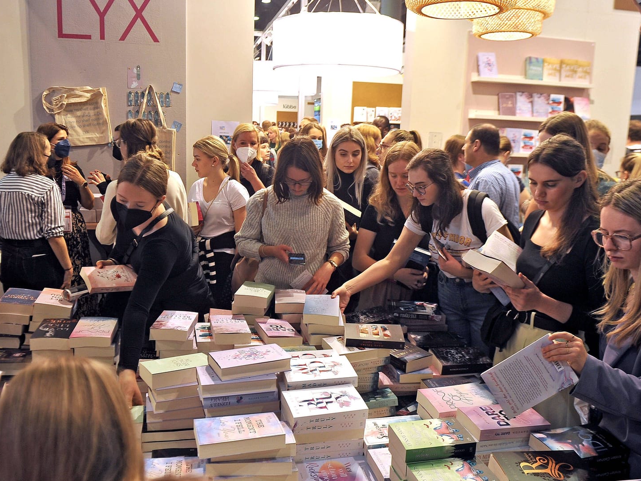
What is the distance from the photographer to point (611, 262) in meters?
1.87

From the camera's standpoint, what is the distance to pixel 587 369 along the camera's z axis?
1693 mm

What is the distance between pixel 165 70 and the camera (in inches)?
207

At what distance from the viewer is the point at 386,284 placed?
339 cm

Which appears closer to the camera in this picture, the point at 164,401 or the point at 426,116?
the point at 164,401

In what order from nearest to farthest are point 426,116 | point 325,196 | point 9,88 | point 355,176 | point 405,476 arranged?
point 405,476
point 325,196
point 355,176
point 9,88
point 426,116

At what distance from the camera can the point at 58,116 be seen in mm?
5083

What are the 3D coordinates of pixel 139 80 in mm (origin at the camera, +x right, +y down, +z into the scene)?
(-1769, -1556, 5230)

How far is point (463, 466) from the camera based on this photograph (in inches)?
65.7

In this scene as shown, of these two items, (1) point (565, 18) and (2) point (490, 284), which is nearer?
(2) point (490, 284)

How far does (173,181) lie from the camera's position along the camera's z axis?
3748 millimetres

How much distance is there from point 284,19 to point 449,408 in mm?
3351

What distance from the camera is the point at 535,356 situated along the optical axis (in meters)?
1.72

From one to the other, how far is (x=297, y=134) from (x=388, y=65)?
2366mm

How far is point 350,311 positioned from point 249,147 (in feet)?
6.38

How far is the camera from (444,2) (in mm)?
4110

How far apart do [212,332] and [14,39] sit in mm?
4310

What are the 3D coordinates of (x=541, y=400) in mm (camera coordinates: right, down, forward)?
(682, 495, 1734)

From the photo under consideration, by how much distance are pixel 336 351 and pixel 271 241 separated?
0.95m

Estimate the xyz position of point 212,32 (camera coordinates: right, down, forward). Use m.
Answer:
(-1.08, -2.09, 5.42)

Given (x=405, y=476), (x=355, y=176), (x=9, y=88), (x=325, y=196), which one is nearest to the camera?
(x=405, y=476)

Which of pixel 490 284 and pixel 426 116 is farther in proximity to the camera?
pixel 426 116

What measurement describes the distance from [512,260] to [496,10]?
2.87 m
